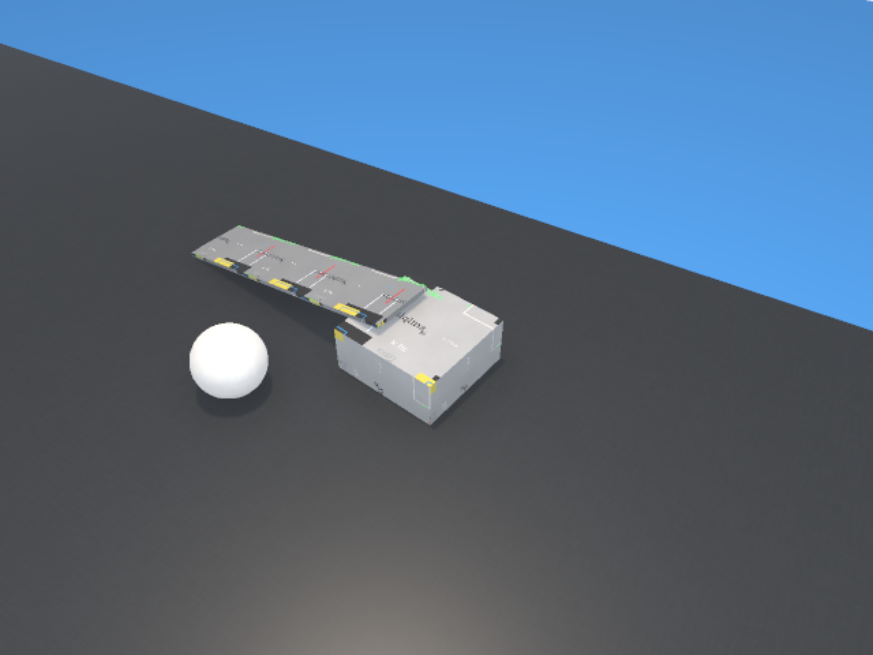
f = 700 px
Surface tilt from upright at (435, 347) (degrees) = 90 deg
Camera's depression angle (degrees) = 43 deg
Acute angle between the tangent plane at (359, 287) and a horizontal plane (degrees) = 11 deg
